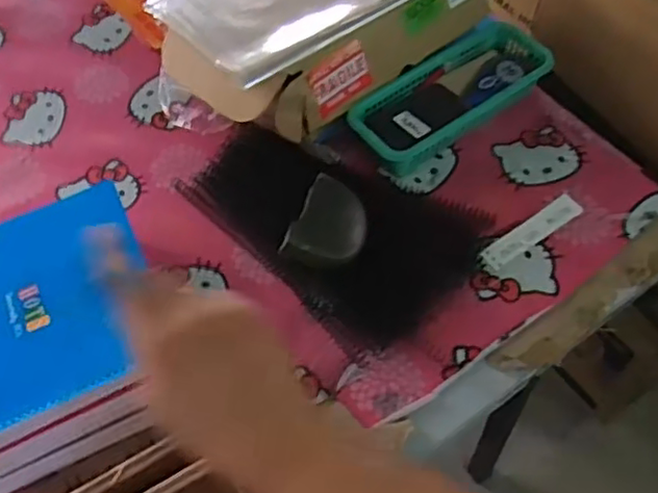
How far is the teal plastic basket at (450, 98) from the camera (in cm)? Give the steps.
Opposite edges: (369, 147), (532, 37)
Physical span: about 20.9 cm
Span in the image = sqrt((532 - 369)^2 + (147 - 37)^2) = 197 px
Focal length: about 690 px
Distance = focal length * physical span / span in the image = 690 * 20.9 / 197 = 73.2 cm
